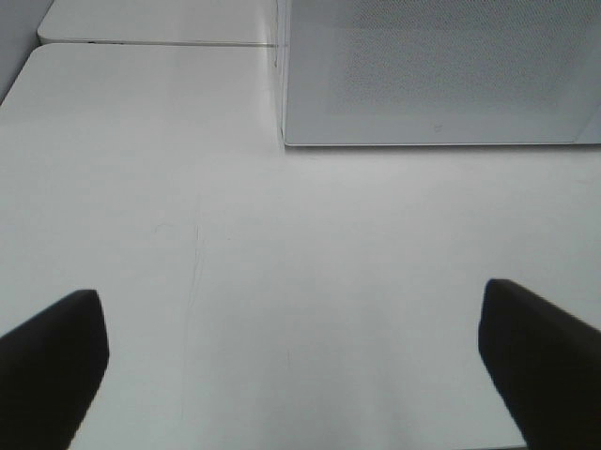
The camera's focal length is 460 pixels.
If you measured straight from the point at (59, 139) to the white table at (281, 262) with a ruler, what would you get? 30.1 centimeters.
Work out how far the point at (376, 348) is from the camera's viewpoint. 37.5 centimeters.
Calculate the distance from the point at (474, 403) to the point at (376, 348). 8.1 centimeters.
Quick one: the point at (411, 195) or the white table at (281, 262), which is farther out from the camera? The point at (411, 195).
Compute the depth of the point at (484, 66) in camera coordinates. 45.4 centimeters.
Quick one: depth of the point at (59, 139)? 52.7 centimeters.
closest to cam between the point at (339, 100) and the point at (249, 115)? The point at (339, 100).
